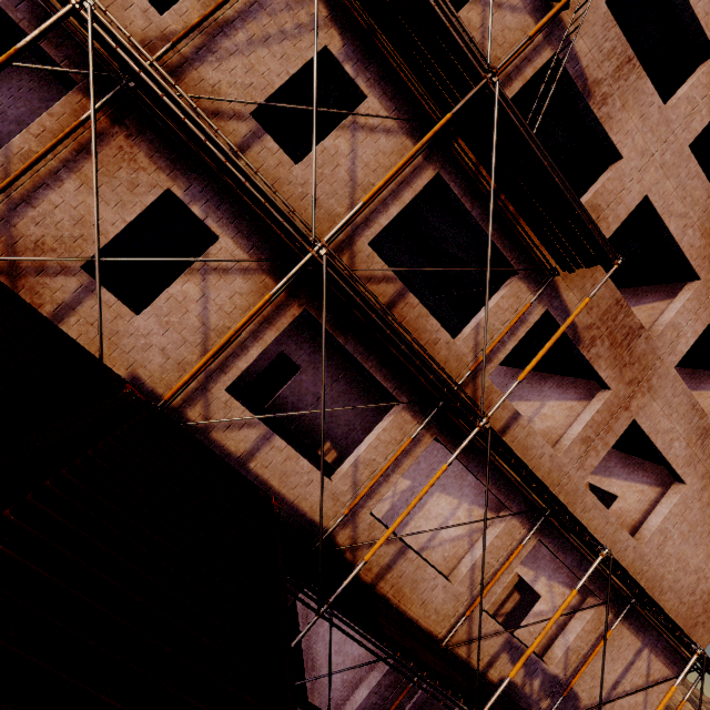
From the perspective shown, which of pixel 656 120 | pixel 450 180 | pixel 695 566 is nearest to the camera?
pixel 450 180

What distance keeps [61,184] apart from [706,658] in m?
16.1

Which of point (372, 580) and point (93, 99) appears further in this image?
point (372, 580)

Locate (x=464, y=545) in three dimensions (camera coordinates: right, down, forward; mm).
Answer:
(2891, 5033, 9391)

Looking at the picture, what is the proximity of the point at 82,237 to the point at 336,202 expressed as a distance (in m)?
4.45

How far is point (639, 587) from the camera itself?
7.36m

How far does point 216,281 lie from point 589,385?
403 inches

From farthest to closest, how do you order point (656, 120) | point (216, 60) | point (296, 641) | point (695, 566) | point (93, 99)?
point (695, 566) → point (656, 120) → point (216, 60) → point (296, 641) → point (93, 99)

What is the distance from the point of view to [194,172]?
20.7 ft

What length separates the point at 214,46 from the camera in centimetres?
623

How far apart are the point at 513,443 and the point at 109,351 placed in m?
8.60

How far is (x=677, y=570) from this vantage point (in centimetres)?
1009

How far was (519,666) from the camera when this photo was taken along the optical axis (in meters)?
6.72

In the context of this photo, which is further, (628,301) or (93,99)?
(628,301)

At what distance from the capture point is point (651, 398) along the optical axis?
30.7 feet

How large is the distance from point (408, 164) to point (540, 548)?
41.4 feet

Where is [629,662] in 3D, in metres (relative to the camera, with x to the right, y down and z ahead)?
(7.66, 8.59, 9.91)

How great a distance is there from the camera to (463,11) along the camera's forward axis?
7.29 metres

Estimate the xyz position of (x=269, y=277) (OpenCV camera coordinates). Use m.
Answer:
(-1.63, -1.47, 6.75)

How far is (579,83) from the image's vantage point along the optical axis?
8.10 meters

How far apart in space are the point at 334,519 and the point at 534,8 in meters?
11.8

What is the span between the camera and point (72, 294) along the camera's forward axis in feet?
19.6

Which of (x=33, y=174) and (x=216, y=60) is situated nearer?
(x=33, y=174)
